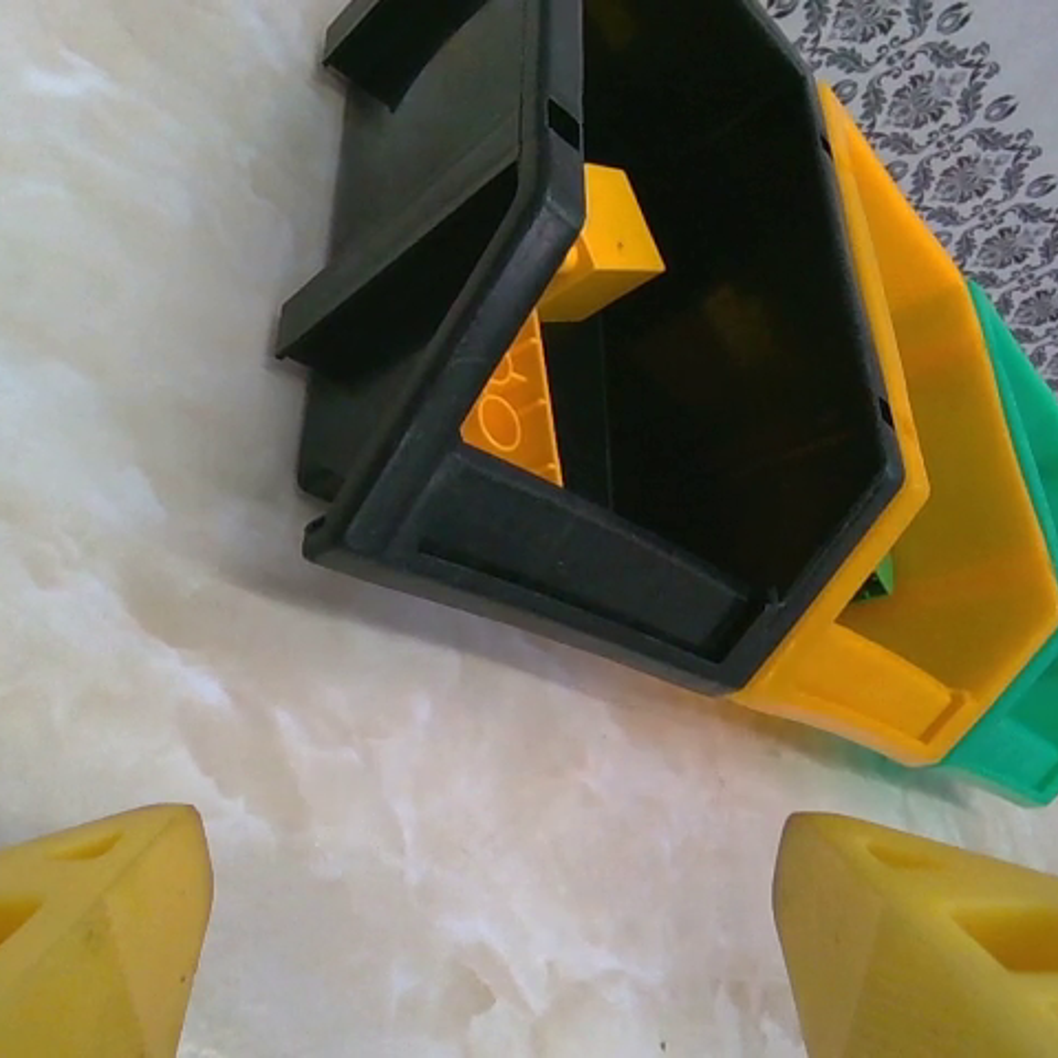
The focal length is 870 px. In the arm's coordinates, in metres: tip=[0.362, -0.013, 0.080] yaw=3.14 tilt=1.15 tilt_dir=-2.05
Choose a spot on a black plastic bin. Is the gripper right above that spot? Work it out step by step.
Black plastic bin: at (728, 446)
Where the gripper would land: (185, 892)
Error right in the image ≈ 0.107 m
Error up in the image ≈ 0.113 m
Image right, in the arm's axes = (cos(yaw), sin(yaw)) = (cos(3.14), sin(3.14)) = (-1.000, 0.002)
Image up, in the arm's axes = (-sin(yaw), cos(yaw)) = (-0.002, -1.000)
Move = error right × image right + error up × image up = 0.107 × (-1.000, 0.002) + 0.113 × (-0.002, -1.000) = (-0.107, -0.113) m
New position = tip + move = (0.362, -0.013) + (-0.107, -0.113) = (0.255, -0.126) m
Distance to move = √((-0.107)² + (-0.113)²) = 0.156 m
Lined up (within 0.02 m)? 0.156 ≥ 0.02, so no
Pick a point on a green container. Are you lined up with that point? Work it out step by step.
Green container: at (1056, 715)
Where the gripper would land: (185, 892)
Error right in the image ≈ 0.349 m
Error up in the image ≈ 0.091 m
Image right, in the arm's axes = (cos(yaw), sin(yaw)) = (cos(3.14), sin(3.14)) = (-1.000, 0.002)
Image up, in the arm's axes = (-sin(yaw), cos(yaw)) = (-0.002, -1.000)
Move = error right × image right + error up × image up = 0.349 × (-1.000, 0.002) + 0.091 × (-0.002, -1.000) = (-0.349, -0.090) m
New position = tip + move = (0.362, -0.013) + (-0.349, -0.090) = (0.013, -0.103) m
Distance to move = √((-0.349)² + (-0.090)²) = 0.360 m
Lined up (within 0.02 m)? 0.360 ≥ 0.02, so no
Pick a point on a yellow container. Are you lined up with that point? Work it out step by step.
Yellow container: at (893, 673)
Where the gripper would land: (185, 892)
Error right in the image ≈ 0.179 m
Error up in the image ≈ 0.068 m
Image right, in the arm's axes = (cos(yaw), sin(yaw)) = (cos(3.14), sin(3.14)) = (-1.000, 0.002)
Image up, in the arm's axes = (-sin(yaw), cos(yaw)) = (-0.002, -1.000)
Move = error right × image right + error up × image up = 0.179 × (-1.000, 0.002) + 0.068 × (-0.002, -1.000) = (-0.179, -0.068) m
New position = tip + move = (0.362, -0.013) + (-0.179, -0.068) = (0.183, -0.081) m
Distance to move = √((-0.179)² + (-0.068)²) = 0.191 m
Lined up (within 0.02 m)? 0.191 ≥ 0.02, so no
